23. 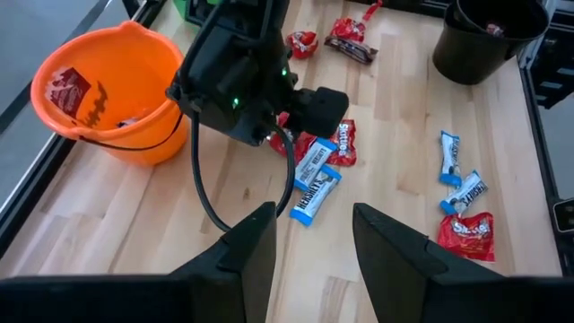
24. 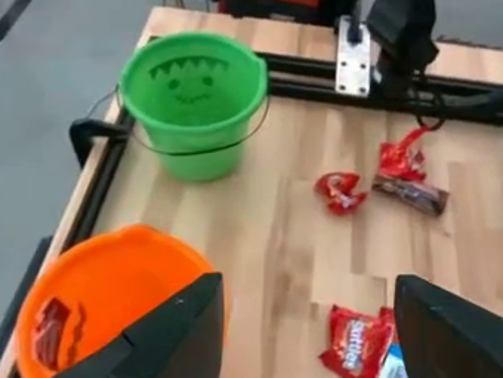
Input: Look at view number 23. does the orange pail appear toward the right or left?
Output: left
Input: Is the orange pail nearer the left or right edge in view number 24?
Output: left
